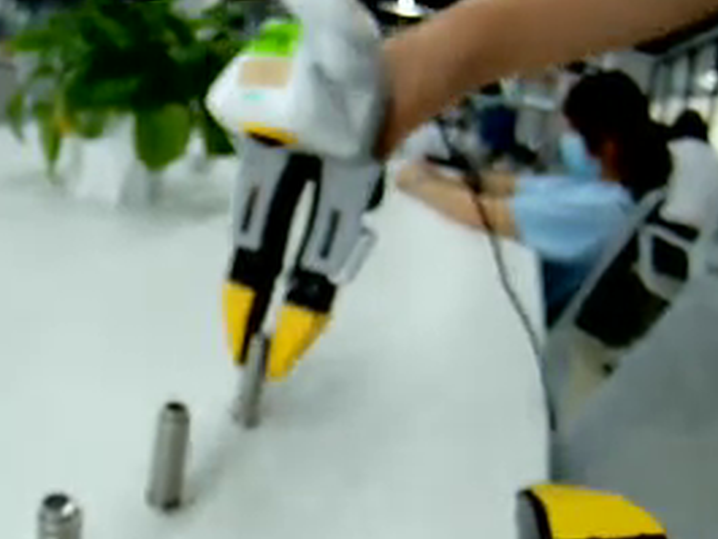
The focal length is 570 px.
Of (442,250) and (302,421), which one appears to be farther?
(442,250)

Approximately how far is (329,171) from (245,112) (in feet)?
0.210

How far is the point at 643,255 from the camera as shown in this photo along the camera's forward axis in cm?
229.4

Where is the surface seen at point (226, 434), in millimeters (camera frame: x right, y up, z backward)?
(-73, -96, -317)

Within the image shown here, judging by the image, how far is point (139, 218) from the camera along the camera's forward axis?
67.2 cm

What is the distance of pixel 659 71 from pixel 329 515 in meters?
6.805

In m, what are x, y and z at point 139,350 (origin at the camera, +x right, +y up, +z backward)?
(-0.152, -0.059, -0.379)

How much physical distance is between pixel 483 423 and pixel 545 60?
243mm

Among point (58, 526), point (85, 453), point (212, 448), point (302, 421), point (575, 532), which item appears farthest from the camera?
point (302, 421)

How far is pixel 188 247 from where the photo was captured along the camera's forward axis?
1.999 ft

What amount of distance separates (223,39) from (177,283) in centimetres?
36.5

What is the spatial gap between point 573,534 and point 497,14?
28.7 centimetres

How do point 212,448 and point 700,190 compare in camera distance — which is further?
point 700,190

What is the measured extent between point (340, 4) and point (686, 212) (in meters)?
2.310

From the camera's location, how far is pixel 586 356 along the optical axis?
2.551 m

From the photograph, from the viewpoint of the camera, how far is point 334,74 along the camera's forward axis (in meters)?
0.244

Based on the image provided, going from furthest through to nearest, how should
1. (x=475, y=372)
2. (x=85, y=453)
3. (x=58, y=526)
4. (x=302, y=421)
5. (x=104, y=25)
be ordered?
(x=104, y=25), (x=475, y=372), (x=302, y=421), (x=85, y=453), (x=58, y=526)

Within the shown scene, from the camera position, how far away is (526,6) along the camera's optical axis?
297 mm

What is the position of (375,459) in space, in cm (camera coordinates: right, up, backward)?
(1.3, -11.1, -32.9)

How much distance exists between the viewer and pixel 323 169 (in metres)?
0.306

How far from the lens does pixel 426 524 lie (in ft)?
0.931

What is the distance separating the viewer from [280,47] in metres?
0.248

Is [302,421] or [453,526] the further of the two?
[302,421]
